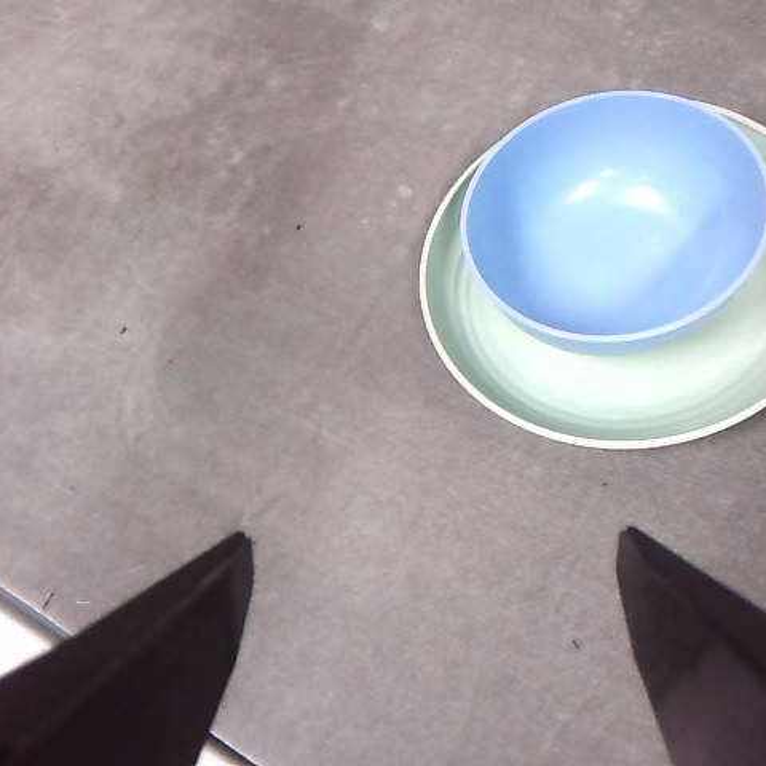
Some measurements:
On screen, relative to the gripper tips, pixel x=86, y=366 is higher.
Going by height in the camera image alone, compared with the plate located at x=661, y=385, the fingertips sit lower.
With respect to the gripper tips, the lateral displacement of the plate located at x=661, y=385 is 4.2 inches to the right.
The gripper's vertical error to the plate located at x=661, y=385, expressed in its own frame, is 2.1 inches down.
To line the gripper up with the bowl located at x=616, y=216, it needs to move 3.8 inches to the right.
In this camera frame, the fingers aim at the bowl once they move up.
